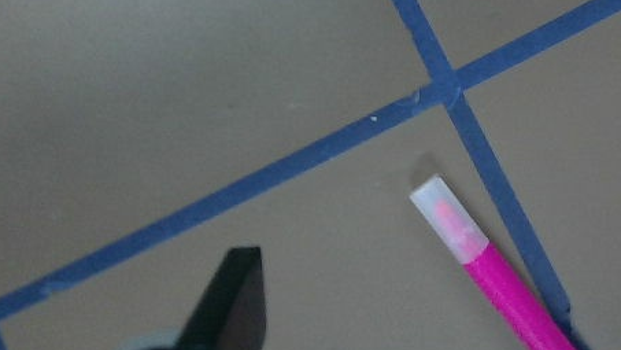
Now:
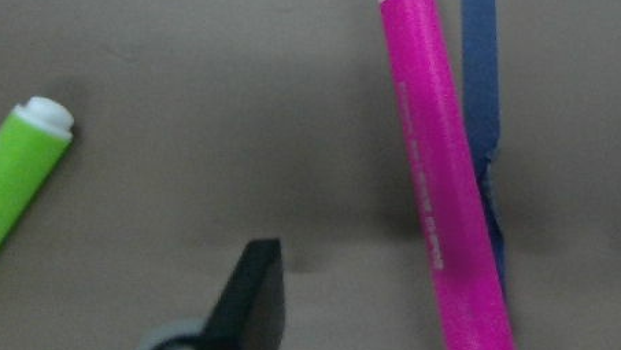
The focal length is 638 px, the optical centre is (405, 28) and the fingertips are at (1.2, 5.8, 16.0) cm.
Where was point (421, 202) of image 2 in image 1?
out of view
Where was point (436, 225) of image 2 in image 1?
out of view
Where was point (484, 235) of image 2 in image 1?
out of view
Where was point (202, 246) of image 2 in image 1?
out of view
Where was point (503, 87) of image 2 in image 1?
[558, 271]
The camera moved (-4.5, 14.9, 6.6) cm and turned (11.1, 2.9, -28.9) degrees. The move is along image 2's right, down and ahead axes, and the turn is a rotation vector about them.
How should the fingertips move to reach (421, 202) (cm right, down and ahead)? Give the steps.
In image 1: out of view, so can't triangulate
Estimated depth ≈ 16.0 cm
Right of the camera = (x - centre x) × depth / focal length = (421 - 405) × 16.0 / 638 = 0.4 cm
Down from the camera = (y - centre y) × depth / focal length = (202 - 28) × 16.0 / 638 = 4.4 cm
From the fingertips = (right, down, depth) - fingertips = (0.4, 4.4, 16.0) - (1.2, 5.8, 16.0) = (-0.8, -1.4, 0.0) cm
Would closing now pinch that exact spot? maybe
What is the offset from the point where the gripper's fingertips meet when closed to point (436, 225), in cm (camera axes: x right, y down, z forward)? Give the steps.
In image 1: out of view, so can't triangulate
Estimated depth ≈ 15.6 cm
Right of the camera = (x - centre x) × depth / focal length = (436 - 405) × 15.6 / 638 = 0.8 cm
Down from the camera = (y - centre y) × depth / focal length = (225 - 28) × 15.6 / 638 = 4.8 cm
From the fingertips = (right, down, depth) - fingertips = (0.8, 4.8, 15.6) - (1.2, 5.8, 16.0) = (-0.4, -1.0, -0.4) cm
Would closing now pinch that exact spot? maybe
